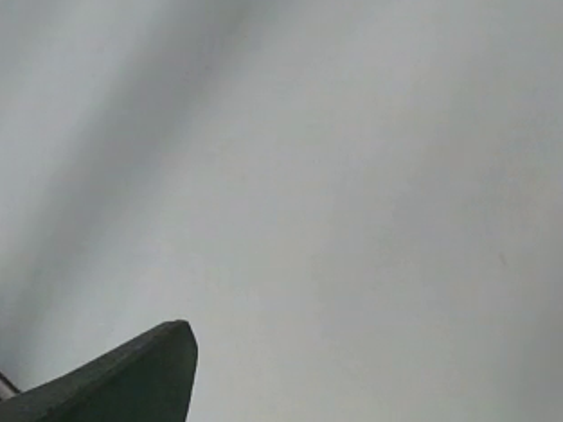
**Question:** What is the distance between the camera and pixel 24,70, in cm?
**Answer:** 64.8 centimeters.

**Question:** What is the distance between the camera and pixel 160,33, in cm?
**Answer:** 58.5 centimeters.

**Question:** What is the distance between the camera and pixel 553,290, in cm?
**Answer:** 38.0 centimeters.

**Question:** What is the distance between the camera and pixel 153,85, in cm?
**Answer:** 57.2 centimeters.

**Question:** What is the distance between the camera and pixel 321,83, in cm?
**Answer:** 49.8 centimeters.

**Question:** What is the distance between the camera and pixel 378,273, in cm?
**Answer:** 43.6 centimeters.

